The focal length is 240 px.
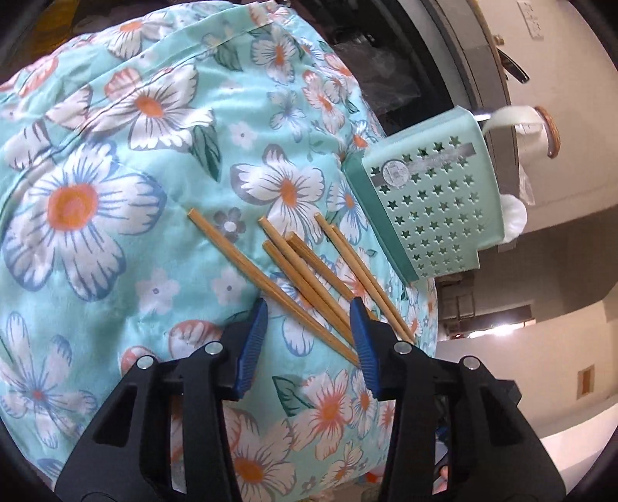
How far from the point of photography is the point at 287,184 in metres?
0.14

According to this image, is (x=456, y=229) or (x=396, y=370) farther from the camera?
(x=456, y=229)

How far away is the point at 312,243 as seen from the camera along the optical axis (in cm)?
15.4

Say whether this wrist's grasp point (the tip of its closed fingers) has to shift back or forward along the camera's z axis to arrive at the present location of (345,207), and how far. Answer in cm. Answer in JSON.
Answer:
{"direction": "forward", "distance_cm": 6.6}

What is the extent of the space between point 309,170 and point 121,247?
0.13 meters

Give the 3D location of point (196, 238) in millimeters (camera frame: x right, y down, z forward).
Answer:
(-47, -3, 91)

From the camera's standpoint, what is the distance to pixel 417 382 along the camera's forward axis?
60 millimetres

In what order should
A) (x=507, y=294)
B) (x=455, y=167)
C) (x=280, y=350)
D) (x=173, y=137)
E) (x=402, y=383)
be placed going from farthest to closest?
(x=507, y=294) > (x=455, y=167) > (x=280, y=350) > (x=173, y=137) > (x=402, y=383)

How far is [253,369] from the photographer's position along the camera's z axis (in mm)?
80

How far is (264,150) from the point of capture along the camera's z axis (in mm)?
134

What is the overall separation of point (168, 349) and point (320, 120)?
20.3cm

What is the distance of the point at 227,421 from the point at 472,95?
52.6cm

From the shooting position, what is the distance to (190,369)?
62mm

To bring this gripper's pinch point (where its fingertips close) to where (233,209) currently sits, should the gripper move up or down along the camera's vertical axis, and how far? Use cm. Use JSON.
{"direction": "up", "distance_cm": 5.2}

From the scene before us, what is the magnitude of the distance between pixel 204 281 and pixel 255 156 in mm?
77

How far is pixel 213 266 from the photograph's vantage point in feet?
0.31

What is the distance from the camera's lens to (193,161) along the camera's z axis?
0.09m

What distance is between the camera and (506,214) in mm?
196

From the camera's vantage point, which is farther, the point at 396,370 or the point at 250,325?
the point at 250,325

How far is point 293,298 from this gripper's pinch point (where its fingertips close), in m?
0.01

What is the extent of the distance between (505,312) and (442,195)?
480.2cm

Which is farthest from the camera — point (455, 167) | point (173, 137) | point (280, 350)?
point (455, 167)

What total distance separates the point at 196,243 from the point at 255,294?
1.50 inches

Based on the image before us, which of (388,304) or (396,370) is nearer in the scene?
(396,370)

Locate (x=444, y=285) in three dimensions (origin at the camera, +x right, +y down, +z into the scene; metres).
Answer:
(2.589, 0.763, 4.021)

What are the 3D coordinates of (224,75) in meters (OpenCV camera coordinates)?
(-0.055, -0.110, 0.117)

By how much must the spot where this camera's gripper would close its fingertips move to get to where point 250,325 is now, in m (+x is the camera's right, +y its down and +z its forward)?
(-0.024, -0.002, -0.040)
